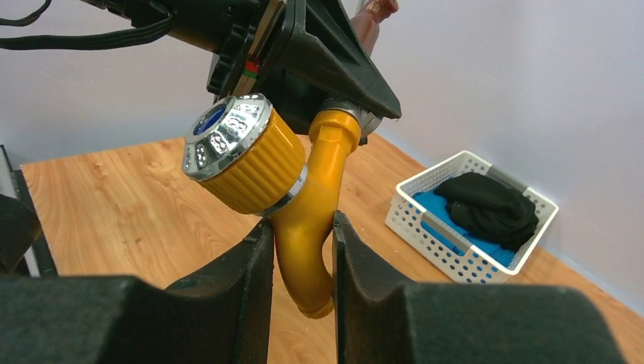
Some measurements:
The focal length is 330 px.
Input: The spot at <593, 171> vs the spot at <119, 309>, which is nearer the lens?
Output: the spot at <119, 309>
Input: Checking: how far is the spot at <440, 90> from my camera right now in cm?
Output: approximately 72.9 centimetres
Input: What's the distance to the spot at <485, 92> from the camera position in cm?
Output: approximately 66.3 centimetres
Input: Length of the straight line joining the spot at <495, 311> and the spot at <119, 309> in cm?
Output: approximately 4.1 centimetres
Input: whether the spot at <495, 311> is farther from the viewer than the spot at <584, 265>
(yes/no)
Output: no
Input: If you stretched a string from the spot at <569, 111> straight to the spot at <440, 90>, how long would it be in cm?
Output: approximately 24.5 centimetres
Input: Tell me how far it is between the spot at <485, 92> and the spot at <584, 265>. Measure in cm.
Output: approximately 38.1 centimetres
